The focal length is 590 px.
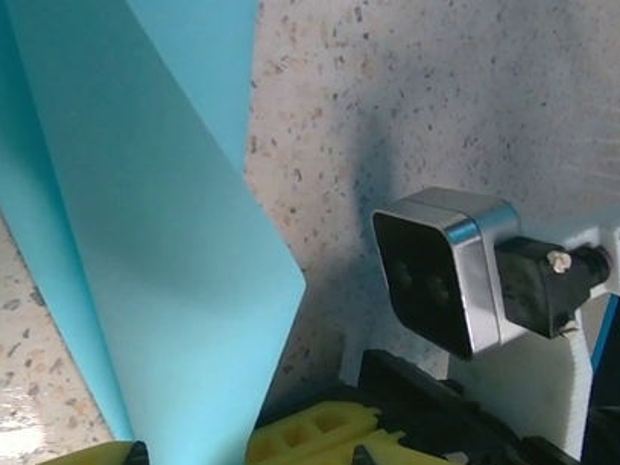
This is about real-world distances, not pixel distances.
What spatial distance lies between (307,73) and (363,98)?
3.0 cm

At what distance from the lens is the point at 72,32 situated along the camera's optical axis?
0.335ft

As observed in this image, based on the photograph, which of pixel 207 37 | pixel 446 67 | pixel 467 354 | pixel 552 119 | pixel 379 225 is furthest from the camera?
pixel 552 119

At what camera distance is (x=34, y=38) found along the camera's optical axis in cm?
10.0

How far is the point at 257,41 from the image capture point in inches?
6.00

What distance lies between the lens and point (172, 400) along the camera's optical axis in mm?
139

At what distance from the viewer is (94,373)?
133 millimetres

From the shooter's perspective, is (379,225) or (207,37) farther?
(379,225)

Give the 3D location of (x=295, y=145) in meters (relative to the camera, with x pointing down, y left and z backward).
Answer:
(-0.025, 0.004, -0.173)

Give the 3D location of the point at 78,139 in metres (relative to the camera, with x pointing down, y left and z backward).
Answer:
(-0.018, 0.044, -0.109)

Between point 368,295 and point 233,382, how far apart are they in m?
0.092

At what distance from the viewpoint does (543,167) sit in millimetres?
349

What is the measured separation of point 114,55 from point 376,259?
0.139 meters

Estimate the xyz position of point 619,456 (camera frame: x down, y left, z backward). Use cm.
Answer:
(7.1, -9.7, -19.4)

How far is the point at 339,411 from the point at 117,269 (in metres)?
0.094

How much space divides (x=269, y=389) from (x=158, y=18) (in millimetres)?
119

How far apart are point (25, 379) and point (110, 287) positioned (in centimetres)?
2.7

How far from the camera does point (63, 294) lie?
0.400 feet

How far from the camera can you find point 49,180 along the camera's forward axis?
0.374ft

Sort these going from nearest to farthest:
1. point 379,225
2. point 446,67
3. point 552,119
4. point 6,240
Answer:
point 6,240, point 379,225, point 446,67, point 552,119

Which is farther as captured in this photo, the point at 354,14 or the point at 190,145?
the point at 354,14

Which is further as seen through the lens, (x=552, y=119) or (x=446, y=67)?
(x=552, y=119)

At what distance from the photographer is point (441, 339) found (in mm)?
179
